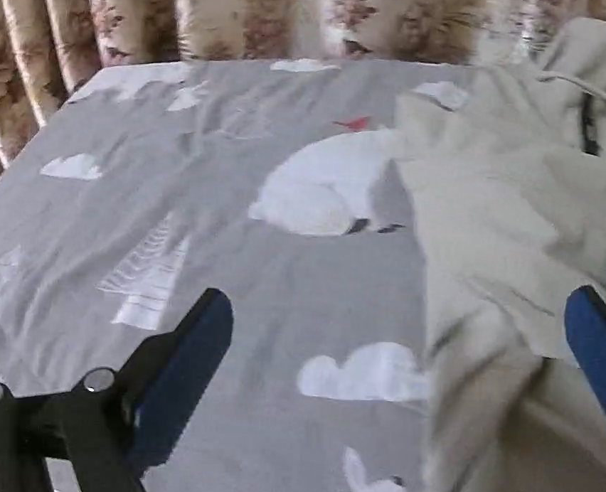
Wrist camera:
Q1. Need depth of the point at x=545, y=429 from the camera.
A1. The depth is 0.181 metres.

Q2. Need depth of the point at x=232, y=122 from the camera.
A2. The depth is 0.391 metres.

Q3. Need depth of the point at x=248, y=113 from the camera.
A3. The depth is 0.401 metres.

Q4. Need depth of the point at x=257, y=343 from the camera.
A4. The depth is 0.239 metres.

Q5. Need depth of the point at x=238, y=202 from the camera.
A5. The depth is 0.318 metres.

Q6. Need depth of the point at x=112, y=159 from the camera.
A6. The depth is 0.365 metres.

